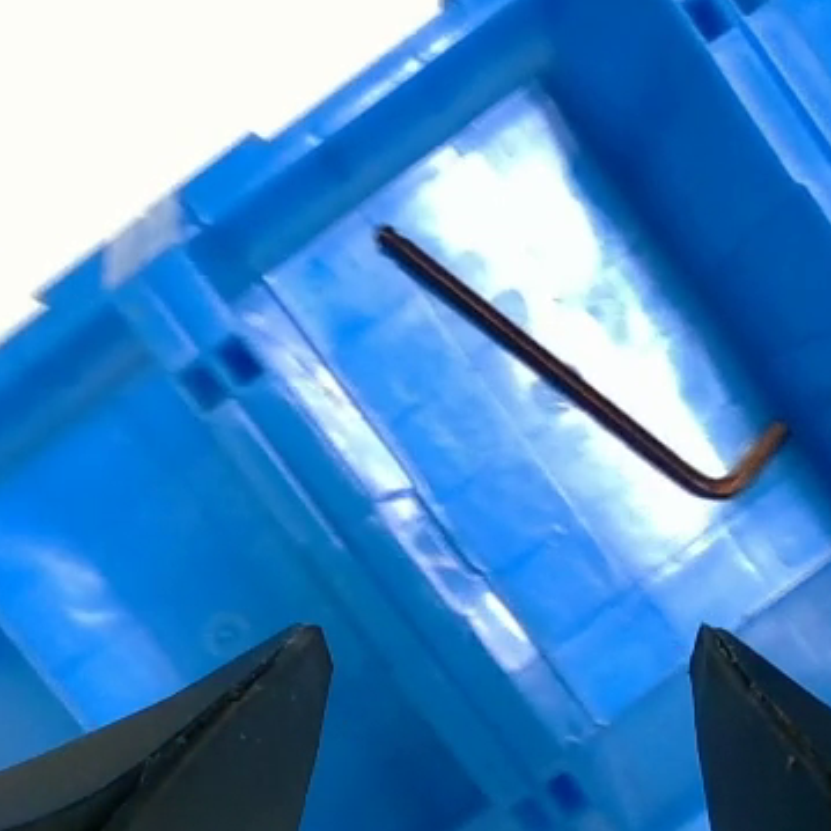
To be in line with the blue bin at <239, 436>, the fingertips should slide 69 millimetres to the left.
Measured from the fingertips, the dark brown hex key is 213 millimetres away.
The range from the camera to the blue bin at <239, 436> is 220 millimetres.
